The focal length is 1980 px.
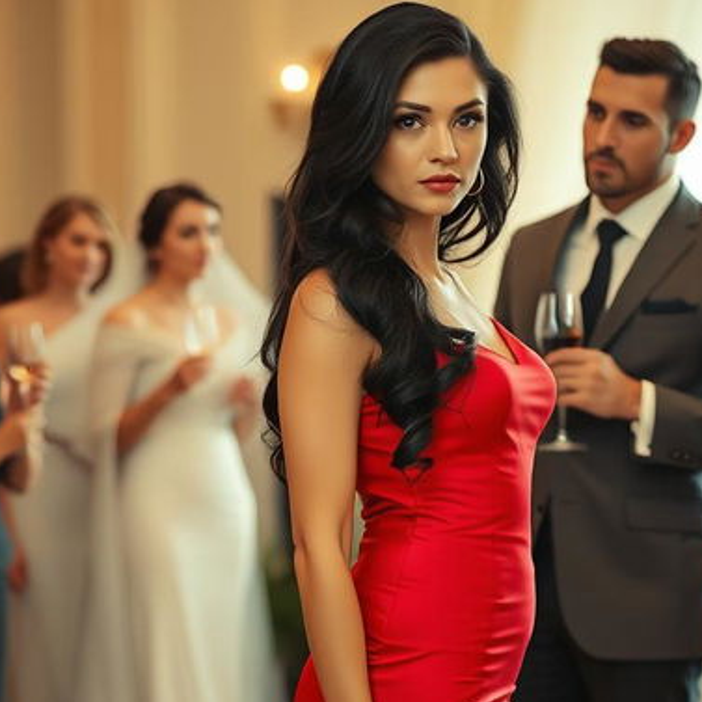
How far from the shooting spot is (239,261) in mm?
8513

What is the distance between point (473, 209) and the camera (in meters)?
2.63

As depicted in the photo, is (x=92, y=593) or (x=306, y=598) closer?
(x=306, y=598)

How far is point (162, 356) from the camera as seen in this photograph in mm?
5886

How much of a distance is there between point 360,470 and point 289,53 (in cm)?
641

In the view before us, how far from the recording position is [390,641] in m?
2.25

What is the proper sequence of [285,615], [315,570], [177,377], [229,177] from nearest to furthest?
1. [315,570]
2. [177,377]
3. [285,615]
4. [229,177]

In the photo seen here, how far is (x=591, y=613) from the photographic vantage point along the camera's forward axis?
10.9ft

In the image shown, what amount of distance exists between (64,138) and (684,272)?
597 cm

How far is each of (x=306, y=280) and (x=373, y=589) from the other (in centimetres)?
36

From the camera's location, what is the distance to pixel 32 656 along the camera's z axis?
20.2ft

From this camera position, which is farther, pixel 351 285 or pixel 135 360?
pixel 135 360

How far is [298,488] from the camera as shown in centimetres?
218

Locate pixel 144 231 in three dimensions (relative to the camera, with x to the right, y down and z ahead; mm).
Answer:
(-616, -354, 5935)

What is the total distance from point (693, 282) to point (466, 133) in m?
1.17

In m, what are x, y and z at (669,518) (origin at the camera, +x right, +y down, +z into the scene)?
(0.55, 0.29, 3.40)

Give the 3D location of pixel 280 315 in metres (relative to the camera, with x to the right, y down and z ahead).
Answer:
(-0.08, -0.04, 2.32)

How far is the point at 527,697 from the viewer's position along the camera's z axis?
3.43m

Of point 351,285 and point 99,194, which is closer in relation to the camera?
point 351,285

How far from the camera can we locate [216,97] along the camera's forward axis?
28.4 ft

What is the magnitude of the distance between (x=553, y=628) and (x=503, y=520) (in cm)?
113

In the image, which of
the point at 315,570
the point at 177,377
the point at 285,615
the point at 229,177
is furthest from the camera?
the point at 229,177

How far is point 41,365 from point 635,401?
177cm
